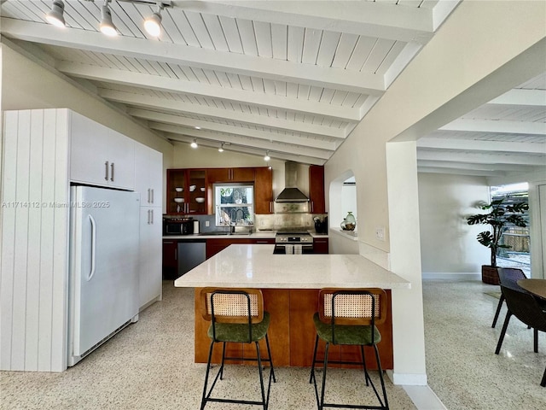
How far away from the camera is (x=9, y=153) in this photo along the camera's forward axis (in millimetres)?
1957

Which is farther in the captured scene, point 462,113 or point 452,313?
point 452,313

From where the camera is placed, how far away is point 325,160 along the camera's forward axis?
14.3 ft

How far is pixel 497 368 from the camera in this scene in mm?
1993

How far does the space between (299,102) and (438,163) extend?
289 cm

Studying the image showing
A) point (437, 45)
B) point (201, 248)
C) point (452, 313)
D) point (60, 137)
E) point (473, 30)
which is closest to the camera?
point (473, 30)

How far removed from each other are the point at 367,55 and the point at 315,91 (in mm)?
649

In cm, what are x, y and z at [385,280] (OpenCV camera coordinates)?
(79, 53, 155)

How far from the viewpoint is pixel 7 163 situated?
1.96m

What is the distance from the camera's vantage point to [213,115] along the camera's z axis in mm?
3059

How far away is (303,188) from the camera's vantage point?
199 inches

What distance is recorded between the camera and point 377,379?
1844mm

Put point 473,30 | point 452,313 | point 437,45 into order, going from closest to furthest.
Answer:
point 473,30
point 437,45
point 452,313

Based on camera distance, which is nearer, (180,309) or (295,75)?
(295,75)

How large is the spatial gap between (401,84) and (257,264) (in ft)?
6.04

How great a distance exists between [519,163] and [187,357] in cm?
504

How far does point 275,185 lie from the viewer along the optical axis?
17.0ft

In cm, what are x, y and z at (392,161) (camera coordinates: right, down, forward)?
(99, -36, 183)

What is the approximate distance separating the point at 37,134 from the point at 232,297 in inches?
88.7

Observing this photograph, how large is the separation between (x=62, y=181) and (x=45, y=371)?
166cm

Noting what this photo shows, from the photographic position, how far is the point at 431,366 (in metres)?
2.03

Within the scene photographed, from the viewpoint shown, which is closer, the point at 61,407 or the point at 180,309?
the point at 61,407

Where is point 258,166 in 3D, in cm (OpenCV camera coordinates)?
(-32, -86, 500)
